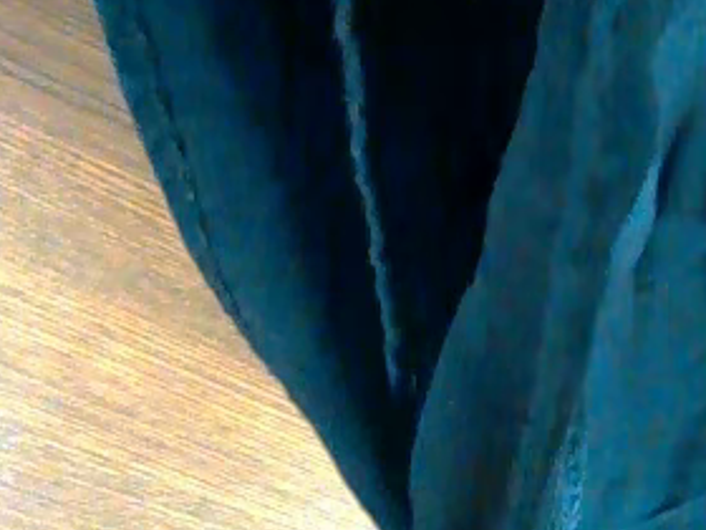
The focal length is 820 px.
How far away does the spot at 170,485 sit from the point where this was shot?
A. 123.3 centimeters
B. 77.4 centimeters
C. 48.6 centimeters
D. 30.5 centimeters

D

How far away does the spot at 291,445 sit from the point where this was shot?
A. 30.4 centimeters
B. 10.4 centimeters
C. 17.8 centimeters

A

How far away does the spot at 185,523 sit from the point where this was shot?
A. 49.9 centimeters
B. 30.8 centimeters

B

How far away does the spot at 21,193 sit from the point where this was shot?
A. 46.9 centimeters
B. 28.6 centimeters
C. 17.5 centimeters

B

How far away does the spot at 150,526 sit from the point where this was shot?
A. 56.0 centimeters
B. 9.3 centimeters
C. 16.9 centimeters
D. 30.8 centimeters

D

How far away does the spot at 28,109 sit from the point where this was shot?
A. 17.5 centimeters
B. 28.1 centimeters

B

